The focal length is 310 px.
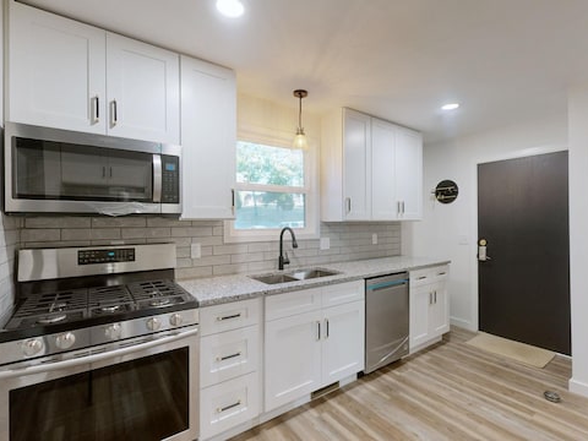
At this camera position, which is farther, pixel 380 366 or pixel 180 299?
pixel 380 366

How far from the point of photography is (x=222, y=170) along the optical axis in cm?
219

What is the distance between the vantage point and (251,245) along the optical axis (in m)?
2.69

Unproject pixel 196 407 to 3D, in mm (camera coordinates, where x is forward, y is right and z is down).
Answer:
(1743, -540, 1048)

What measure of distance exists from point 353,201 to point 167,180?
1711mm

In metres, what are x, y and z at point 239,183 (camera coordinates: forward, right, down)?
(2.69, -0.47, -0.33)

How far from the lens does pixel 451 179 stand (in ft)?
12.8

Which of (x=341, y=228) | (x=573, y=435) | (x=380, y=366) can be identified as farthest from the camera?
(x=341, y=228)

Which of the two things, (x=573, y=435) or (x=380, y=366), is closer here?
(x=573, y=435)

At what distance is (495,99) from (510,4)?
4.55 feet

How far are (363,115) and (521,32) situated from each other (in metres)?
1.46

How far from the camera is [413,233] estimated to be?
4.13 meters

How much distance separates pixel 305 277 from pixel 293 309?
72cm

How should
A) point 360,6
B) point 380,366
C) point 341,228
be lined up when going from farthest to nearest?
point 341,228
point 380,366
point 360,6

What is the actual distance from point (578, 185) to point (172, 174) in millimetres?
3022

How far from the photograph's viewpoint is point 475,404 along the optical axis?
7.23 ft

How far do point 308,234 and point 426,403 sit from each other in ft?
5.62

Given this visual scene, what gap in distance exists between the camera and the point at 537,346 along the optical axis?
3146 millimetres

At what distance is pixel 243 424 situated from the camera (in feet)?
6.54

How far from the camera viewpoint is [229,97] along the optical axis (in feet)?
7.25

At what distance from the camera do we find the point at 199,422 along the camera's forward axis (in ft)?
5.77

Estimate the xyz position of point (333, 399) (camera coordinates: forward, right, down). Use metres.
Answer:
(2.34, 0.31, 1.38)
